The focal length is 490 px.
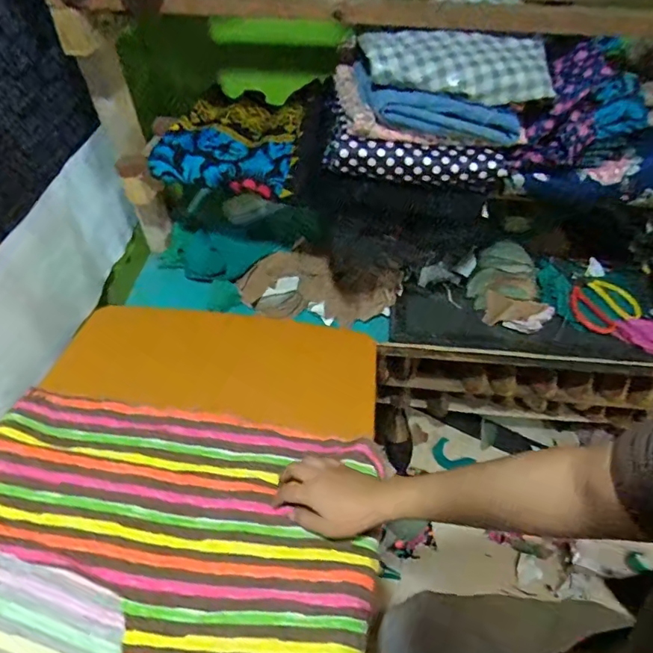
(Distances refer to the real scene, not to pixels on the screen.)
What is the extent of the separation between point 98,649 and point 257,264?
0.642 meters

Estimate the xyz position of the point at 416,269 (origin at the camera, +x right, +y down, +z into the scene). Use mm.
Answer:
(171, -108, 928)

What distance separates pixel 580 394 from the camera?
3.399ft

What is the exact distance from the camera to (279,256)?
3.177 feet

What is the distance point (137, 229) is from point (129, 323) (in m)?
0.279

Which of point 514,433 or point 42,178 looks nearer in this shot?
point 42,178

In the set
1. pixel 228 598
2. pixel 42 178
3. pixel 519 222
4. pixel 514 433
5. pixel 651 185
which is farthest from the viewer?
pixel 514 433

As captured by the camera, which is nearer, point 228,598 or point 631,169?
point 228,598

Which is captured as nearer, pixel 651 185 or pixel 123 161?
pixel 651 185

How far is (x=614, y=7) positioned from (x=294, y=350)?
26.27 inches

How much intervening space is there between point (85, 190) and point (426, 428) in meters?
1.036

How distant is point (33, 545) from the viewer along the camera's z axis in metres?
0.544

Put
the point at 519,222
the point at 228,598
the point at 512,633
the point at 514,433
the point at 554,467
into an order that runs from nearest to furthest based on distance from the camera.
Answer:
the point at 554,467, the point at 228,598, the point at 512,633, the point at 519,222, the point at 514,433

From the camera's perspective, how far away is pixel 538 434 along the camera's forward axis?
1.359 metres

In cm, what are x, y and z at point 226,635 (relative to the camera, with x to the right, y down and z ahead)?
(-9.9, 30.8, 48.7)

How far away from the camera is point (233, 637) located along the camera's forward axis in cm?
48.6

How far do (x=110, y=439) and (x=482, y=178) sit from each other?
0.600m

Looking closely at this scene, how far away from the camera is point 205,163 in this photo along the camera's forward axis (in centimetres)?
75.7

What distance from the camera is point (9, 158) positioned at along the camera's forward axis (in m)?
0.681

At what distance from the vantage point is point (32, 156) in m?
0.726

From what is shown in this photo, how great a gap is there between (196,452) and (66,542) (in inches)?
6.67

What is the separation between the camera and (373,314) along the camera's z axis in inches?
36.48

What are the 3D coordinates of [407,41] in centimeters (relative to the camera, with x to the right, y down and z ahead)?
(10.1, -35.4, 60.7)
